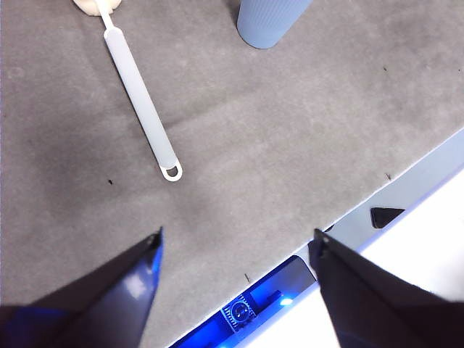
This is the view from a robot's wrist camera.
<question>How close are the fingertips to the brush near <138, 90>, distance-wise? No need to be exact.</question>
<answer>Approximately 24 cm.</answer>
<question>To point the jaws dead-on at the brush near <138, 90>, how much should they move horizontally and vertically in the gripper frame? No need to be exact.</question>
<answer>Left by 10 cm / up by 4 cm.</answer>
